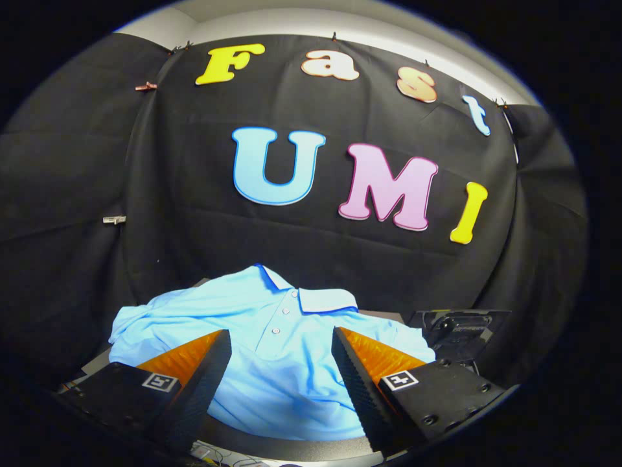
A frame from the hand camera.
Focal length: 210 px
Prompt: Along the viewing direction, how far away is pixel (279,246) in inches?
Response: approx. 30.1 inches

Prompt: How much is the distance from pixel (283,114) to pixel (287,109) in inches?
Response: approx. 1.2 inches

Prompt: what depth is pixel (411,282) at
In inches, please.
Response: approx. 31.6 inches

Prompt: How far does the camera sit from pixel (287,109) in inches?
Response: approx. 24.4 inches

Prompt: Pixel (279,246) and pixel (416,319): distance in inches?
Response: approx. 31.0 inches

Prompt: Find the distance between pixel (283,114) and the camera. In inches, please.
Response: approx. 24.6 inches

